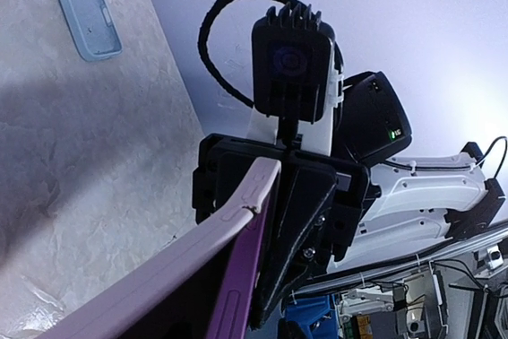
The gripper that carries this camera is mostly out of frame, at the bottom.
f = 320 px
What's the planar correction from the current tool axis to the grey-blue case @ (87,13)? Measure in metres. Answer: 0.156 m to the left, 0.121 m up.
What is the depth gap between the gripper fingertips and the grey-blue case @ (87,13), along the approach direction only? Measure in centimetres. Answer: Roughly 27.8 cm.
